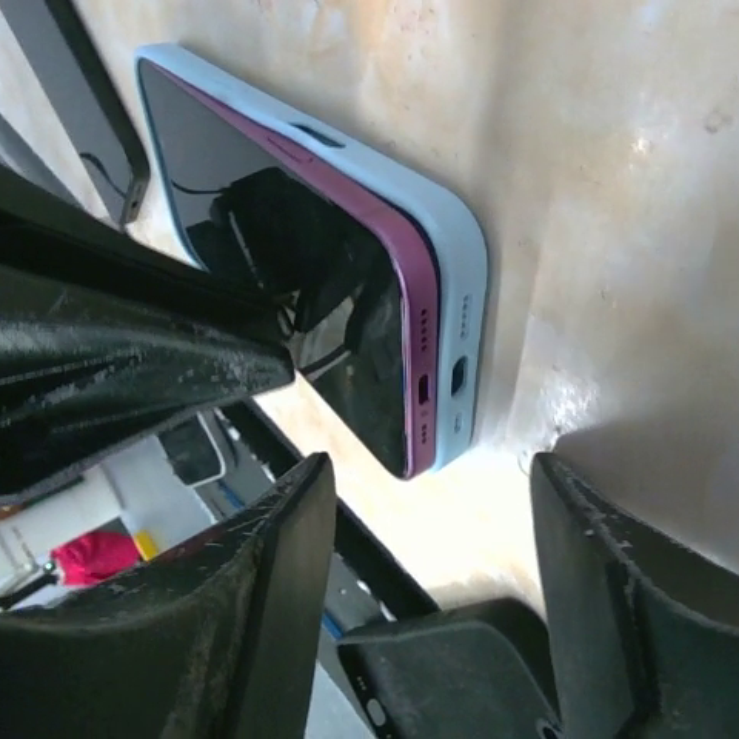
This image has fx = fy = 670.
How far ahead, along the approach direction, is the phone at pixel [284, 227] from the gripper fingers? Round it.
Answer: 5 cm
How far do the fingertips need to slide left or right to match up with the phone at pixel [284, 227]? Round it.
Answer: 4 cm to the left
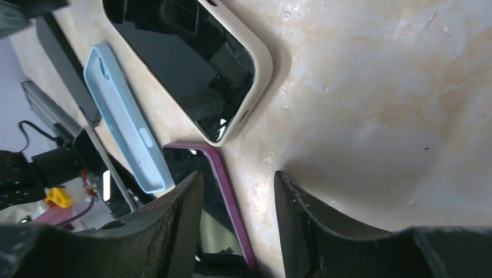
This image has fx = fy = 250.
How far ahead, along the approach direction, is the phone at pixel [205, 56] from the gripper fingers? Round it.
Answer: 4 cm
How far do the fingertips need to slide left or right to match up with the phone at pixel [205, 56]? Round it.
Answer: 2 cm to the left
